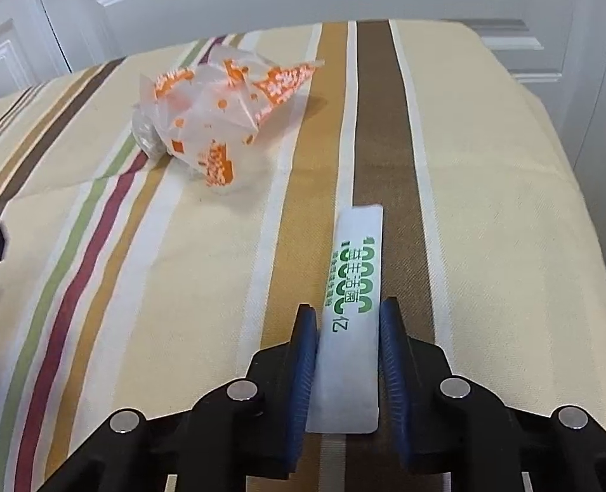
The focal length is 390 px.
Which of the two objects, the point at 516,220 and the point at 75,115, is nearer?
the point at 516,220

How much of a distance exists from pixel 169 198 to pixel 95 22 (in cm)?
42.5

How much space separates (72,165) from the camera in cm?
24.6

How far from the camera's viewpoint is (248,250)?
167 millimetres

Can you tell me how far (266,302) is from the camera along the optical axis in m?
0.15

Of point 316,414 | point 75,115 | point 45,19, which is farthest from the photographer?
point 45,19

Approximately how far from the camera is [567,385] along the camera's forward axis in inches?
4.11

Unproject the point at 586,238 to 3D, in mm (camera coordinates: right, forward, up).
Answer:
(125, 140, 1)

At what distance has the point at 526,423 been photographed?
0.06 meters

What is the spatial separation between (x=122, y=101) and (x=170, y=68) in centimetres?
5.7

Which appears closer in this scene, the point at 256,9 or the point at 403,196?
the point at 403,196

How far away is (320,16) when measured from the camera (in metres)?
0.44

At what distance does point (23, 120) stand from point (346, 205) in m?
0.39

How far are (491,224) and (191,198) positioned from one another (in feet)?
0.48

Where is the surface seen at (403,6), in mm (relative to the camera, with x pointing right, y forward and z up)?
(126, 431, 315)

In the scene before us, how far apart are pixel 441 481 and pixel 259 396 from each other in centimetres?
6.8

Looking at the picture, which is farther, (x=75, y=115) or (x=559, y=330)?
(x=75, y=115)

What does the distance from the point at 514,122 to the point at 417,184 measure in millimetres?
83

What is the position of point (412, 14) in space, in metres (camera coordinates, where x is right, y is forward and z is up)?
(0.140, 0.439, 0.310)

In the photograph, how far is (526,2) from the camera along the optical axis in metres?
0.41

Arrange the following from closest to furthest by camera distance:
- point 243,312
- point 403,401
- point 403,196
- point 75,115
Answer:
point 403,401
point 243,312
point 403,196
point 75,115

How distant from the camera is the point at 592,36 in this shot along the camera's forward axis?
1.363 feet

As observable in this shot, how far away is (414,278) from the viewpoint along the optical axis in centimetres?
14.4
